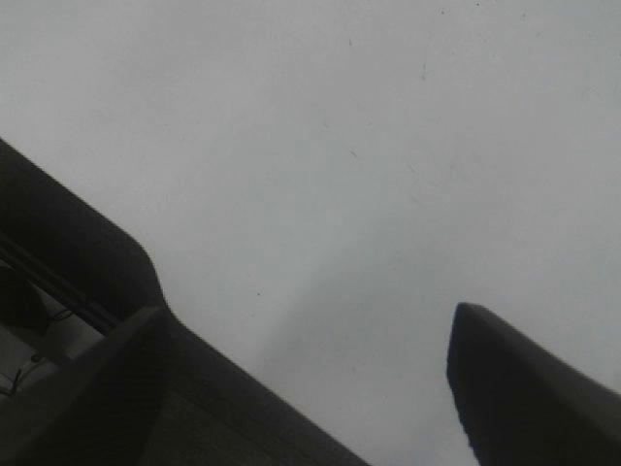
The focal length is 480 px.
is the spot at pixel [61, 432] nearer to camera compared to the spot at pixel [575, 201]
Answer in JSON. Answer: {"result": true}
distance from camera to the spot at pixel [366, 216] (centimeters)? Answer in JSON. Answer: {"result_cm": 34.5}
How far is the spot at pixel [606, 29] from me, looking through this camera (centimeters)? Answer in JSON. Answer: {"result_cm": 39.4}
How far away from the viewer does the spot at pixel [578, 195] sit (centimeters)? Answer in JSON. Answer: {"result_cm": 37.5}
